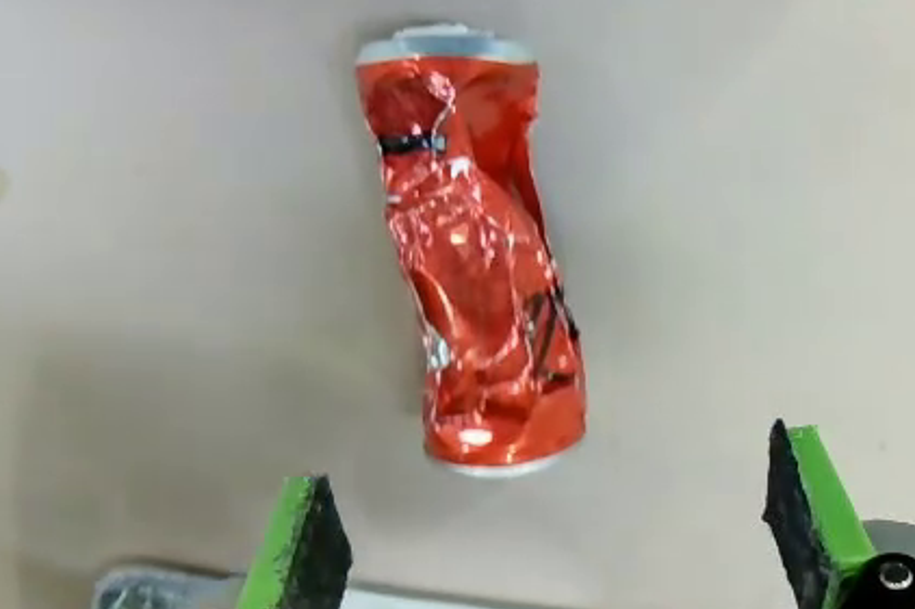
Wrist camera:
How broad is the crushed red can, in centimeters? Format: JSON
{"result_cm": 4.2}
Please estimate the real-world length of the crushed red can, taking its longest visible dimension. (in centimeters) Format: JSON
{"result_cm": 12.4}
How far is the crushed red can from where the picture was taken, in centimeters? Format: JSON
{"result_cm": 21.9}
Find the depth of the tabletop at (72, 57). (in centimeters) Format: JSON
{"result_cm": 21.5}
